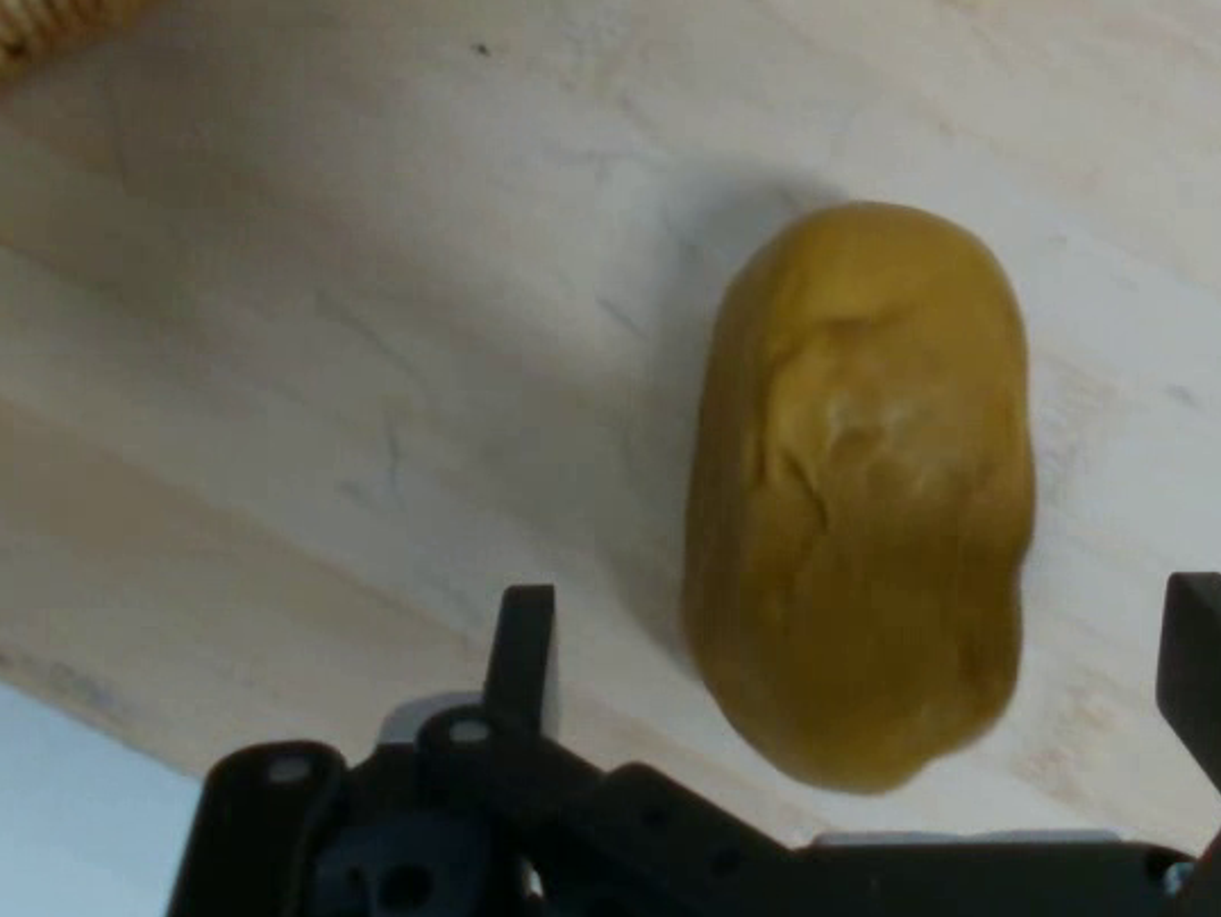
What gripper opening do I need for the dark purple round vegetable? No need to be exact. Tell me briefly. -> I can't answer that: there isn't a dark purple round vegetable in the photo.
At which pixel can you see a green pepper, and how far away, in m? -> I can't see the green pepper here.
